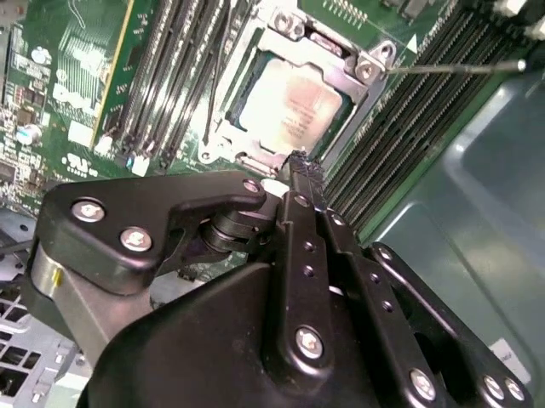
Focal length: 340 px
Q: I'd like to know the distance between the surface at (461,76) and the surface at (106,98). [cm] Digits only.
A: 17.1
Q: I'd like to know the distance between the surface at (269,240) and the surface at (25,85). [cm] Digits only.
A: 15.7
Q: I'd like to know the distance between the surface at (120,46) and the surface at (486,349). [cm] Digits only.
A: 16.2
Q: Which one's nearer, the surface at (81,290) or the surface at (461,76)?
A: surface at (81,290)
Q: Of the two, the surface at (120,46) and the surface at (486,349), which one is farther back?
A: surface at (120,46)
